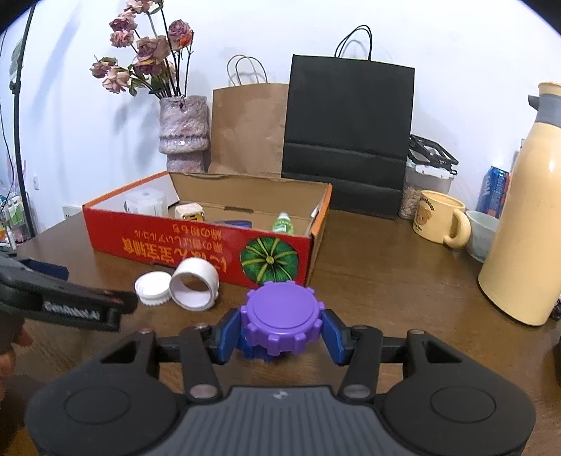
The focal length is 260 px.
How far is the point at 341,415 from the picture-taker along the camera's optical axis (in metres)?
0.048

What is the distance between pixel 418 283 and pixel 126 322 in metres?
0.344

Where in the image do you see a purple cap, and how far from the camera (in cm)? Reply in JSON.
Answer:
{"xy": [283, 316], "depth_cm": 14.3}

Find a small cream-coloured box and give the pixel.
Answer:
[189,212]

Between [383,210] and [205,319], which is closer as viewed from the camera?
[205,319]

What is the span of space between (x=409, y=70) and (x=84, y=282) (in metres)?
0.646

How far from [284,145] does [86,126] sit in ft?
2.928

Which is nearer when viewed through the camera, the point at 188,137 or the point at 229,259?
the point at 229,259

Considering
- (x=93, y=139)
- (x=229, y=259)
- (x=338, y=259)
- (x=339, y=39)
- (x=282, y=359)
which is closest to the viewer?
(x=282, y=359)

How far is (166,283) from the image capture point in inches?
9.79

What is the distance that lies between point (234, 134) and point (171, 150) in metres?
0.162

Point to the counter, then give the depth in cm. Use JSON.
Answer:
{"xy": [386, 281], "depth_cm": 30.8}

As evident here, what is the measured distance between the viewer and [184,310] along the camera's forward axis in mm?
240

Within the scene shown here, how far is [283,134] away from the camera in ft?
1.804

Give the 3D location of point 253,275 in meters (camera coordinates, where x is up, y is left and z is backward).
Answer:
(-0.023, 0.030, -0.270)

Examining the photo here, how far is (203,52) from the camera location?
545mm

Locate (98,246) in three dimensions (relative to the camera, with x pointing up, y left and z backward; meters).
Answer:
(0.011, 0.275, -0.321)

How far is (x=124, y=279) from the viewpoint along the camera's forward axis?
0.896 ft

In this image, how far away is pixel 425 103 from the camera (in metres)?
0.478

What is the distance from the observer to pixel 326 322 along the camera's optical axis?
0.131 m
